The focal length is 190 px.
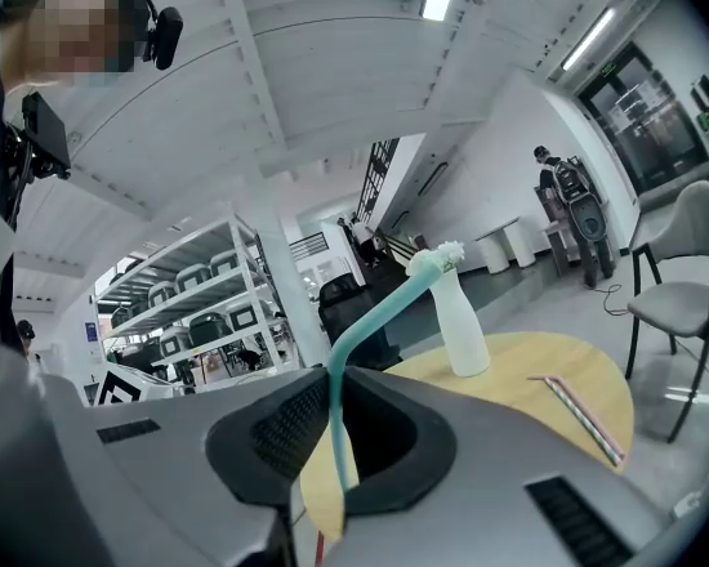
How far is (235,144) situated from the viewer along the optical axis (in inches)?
62.89

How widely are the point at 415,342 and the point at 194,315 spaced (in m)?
2.442

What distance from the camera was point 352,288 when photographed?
4.524ft

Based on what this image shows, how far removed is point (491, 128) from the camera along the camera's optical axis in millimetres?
2305

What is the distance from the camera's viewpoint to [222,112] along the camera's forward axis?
117.5cm

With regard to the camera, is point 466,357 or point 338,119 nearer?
point 466,357

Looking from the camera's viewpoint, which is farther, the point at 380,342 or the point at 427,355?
the point at 380,342

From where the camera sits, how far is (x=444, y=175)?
3.859 metres

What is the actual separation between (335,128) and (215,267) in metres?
2.079

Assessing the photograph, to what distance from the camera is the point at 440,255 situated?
388mm

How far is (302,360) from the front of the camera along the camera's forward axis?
5.527ft

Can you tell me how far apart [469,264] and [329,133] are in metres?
4.008

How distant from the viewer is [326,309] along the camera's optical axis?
1.480 meters

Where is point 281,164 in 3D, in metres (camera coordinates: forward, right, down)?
(1.925, -0.825, -1.381)

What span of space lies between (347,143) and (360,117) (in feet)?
1.421

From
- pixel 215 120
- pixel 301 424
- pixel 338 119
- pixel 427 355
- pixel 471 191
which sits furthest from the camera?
pixel 471 191

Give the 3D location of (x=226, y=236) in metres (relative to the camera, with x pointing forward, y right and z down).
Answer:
(1.463, -1.116, -0.406)

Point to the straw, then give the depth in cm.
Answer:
[338,414], 10.8 cm
